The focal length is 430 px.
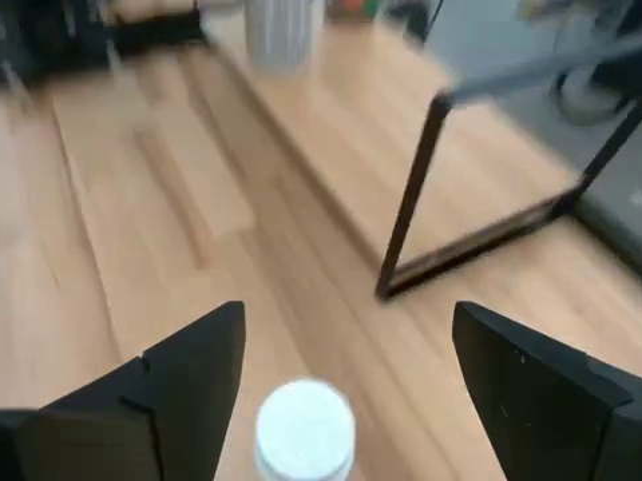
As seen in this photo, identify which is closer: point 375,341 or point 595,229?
point 375,341

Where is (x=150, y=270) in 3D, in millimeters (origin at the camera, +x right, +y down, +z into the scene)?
(-135, 24, 341)

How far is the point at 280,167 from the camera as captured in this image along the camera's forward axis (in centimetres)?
42.0

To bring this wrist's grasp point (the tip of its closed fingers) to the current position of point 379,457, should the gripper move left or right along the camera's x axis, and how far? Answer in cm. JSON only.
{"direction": "right", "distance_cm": 2.7}

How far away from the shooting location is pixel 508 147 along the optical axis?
1.256 feet

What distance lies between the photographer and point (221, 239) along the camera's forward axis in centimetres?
36.4

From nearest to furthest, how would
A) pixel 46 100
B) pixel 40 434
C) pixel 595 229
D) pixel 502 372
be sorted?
pixel 40 434 < pixel 502 372 < pixel 595 229 < pixel 46 100

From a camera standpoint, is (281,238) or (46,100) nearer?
(281,238)

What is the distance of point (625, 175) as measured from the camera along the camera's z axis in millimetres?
1615

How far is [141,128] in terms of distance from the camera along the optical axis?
1.462 feet

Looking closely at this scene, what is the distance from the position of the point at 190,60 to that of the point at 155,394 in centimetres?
54.2

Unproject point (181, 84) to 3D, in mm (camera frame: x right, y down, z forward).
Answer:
(-161, -180, 497)

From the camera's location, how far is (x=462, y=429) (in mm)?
280

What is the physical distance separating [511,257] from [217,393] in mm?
337

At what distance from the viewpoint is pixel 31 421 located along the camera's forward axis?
0.04 m

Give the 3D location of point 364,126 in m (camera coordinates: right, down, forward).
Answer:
(0.039, -0.103, 0.393)

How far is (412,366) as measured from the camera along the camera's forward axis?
304 millimetres

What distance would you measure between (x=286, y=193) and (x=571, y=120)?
1.80 m

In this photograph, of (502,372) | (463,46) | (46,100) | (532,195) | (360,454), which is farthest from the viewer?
(463,46)

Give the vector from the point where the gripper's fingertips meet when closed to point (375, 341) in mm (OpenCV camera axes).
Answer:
(30, 54, 205)

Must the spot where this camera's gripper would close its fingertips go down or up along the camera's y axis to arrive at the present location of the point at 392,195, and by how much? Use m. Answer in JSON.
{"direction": "up", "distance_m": 0.054}

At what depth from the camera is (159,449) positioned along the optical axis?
0.06m

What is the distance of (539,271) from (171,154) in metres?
0.35

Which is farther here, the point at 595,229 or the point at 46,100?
the point at 46,100

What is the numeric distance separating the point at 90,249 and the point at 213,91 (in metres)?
0.23

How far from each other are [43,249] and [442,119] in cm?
32.5

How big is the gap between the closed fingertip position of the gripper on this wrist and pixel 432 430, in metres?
0.21
